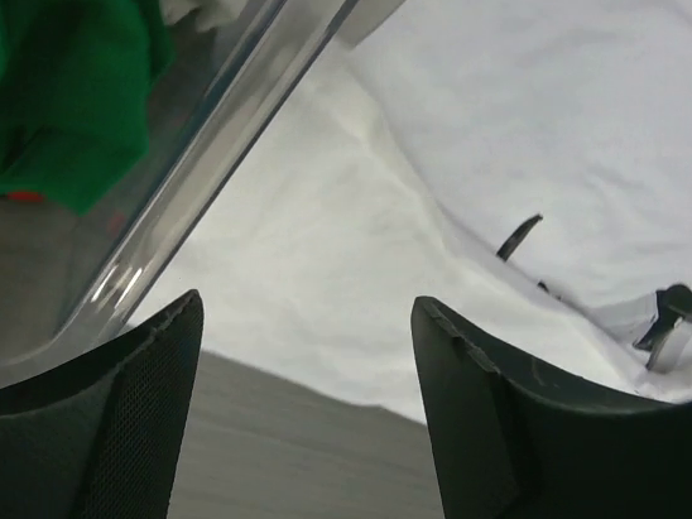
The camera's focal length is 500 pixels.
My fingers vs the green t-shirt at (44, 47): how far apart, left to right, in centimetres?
left by 6.5 centimetres
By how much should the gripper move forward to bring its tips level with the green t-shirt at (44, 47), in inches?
1.3 inches
